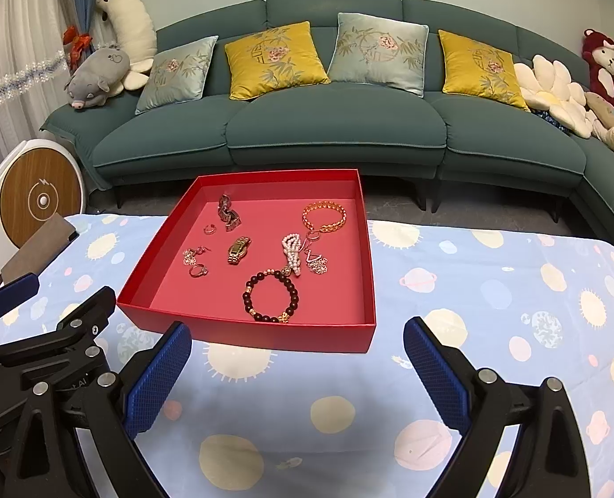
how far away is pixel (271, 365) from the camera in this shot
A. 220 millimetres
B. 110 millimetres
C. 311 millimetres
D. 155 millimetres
A. 220 millimetres
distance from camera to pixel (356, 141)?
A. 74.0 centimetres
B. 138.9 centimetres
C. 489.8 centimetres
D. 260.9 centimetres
A. 74.0 centimetres
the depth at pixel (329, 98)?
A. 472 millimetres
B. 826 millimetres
B. 826 millimetres
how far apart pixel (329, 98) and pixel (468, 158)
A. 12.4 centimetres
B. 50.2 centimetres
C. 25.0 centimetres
B. 50.2 centimetres
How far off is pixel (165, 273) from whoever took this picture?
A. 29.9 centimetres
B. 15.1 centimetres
A. 29.9 centimetres
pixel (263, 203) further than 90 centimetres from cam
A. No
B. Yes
A. No
